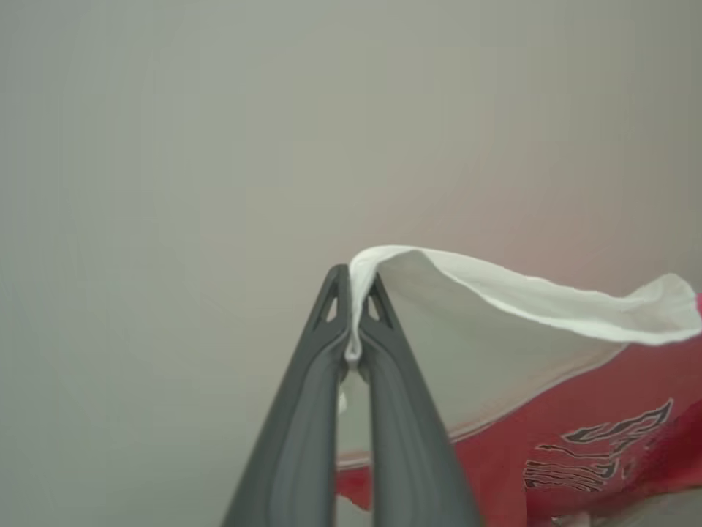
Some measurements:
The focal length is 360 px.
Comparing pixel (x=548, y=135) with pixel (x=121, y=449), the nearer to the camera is pixel (x=548, y=135).
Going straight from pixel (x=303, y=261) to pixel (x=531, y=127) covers 9.0 in.
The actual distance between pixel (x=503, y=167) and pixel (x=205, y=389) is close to 13.8 in.
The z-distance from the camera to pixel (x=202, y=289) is 12.6 in.
